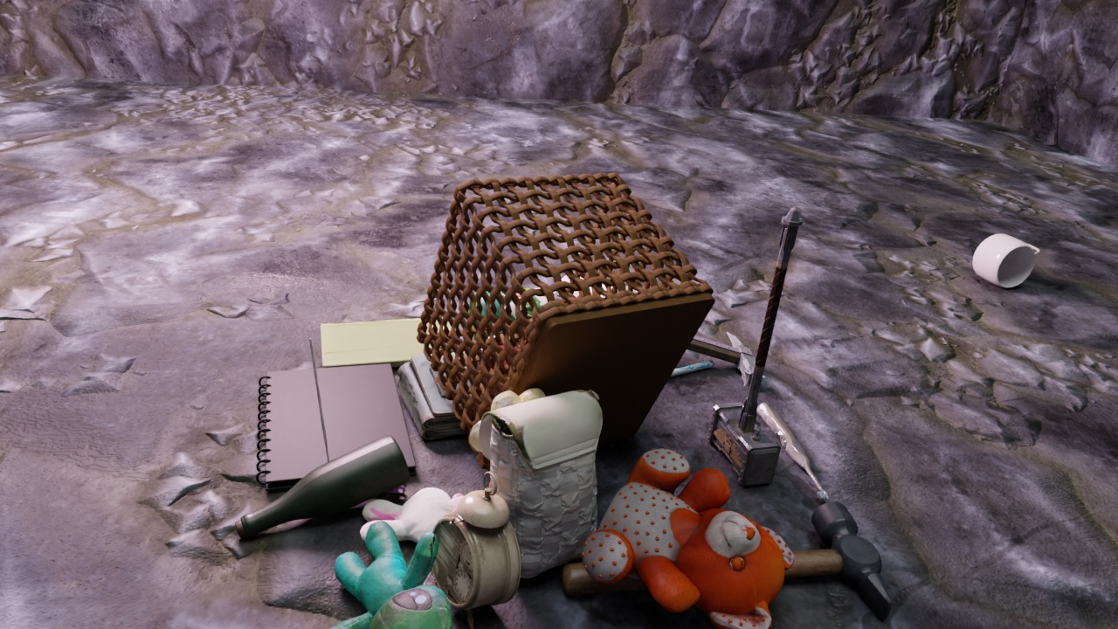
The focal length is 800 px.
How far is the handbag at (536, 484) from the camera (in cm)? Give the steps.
Opposite edges: (536, 397), (536, 576)
Actual size ~ 17.6 cm
Apparent size = 576 - 397 = 179 px
Distance = focal length * actual size / apparent size = 800 * 17.6 / 179 = 78.7 cm
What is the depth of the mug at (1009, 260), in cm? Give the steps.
Opposite edges: (975, 248), (1031, 273)
Actual size ~ 11.7 cm
Apparent size = sqrt((1031 - 975)**2 + (273 - 248)**2) = 61 px
Distance = focal length * actual size / apparent size = 800 * 11.7 / 61 = 153.4 cm
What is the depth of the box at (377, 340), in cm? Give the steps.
Opposite edges: (321, 348), (422, 345)
Actual size ~ 14.4 cm
Apparent size = sqrt((422 - 321)**2 + (348 - 345)**2) = 101 px
Distance = focal length * actual size / apparent size = 800 * 14.4 / 101 = 114.1 cm
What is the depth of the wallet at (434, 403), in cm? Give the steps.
Opposite edges: (412, 356), (453, 438)
Actual size ~ 11.5 cm
Apparent size = sqrt((453 - 412)**2 + (438 - 356)**2) = 92 px
Distance = focal length * actual size / apparent size = 800 * 11.5 / 92 = 100.0 cm
